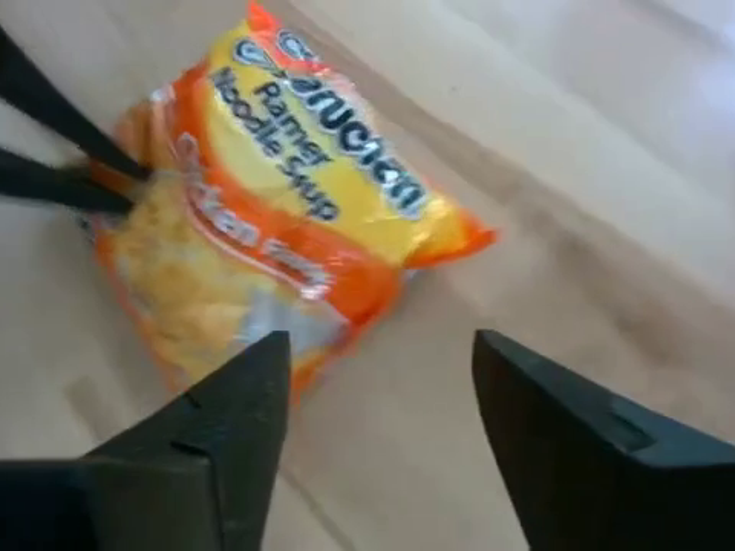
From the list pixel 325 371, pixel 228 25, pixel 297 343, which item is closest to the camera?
pixel 297 343

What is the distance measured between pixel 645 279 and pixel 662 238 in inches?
0.66

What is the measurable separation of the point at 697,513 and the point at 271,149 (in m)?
0.145

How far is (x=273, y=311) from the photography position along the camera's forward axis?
0.156 meters

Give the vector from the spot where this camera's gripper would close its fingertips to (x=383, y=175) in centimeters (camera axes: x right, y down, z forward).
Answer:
(-0.1, -5.0, 5.3)

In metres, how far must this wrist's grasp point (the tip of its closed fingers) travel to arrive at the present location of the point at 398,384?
0.067

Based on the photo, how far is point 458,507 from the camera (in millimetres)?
161

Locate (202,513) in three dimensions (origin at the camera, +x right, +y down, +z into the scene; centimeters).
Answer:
(-1.9, 2.8, 5.8)

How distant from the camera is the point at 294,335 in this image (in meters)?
0.157

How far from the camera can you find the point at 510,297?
7.03 inches

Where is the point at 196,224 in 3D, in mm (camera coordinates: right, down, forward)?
(-57, -17, 164)

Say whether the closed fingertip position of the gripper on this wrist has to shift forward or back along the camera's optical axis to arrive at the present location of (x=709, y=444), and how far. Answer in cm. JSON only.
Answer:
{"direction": "back", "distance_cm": 4.7}

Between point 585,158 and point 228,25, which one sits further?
point 228,25

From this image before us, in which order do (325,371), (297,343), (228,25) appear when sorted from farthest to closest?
(228,25), (325,371), (297,343)

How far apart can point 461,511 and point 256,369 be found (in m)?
0.108

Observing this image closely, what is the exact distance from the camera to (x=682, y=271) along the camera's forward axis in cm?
17.6

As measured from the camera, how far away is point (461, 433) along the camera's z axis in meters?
0.167

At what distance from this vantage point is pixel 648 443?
0.204 ft

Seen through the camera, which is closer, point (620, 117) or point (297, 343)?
point (297, 343)

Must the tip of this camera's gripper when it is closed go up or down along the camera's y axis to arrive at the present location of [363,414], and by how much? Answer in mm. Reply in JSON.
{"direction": "down", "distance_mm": 30}

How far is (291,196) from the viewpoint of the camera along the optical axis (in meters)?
0.159

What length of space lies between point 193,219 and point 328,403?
7.7cm

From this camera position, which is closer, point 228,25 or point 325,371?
point 325,371

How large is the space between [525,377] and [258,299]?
9.6 centimetres

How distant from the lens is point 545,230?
184 mm

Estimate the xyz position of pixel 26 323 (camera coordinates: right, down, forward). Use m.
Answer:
(-0.135, 0.019, 0.192)

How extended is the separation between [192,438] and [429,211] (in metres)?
0.114
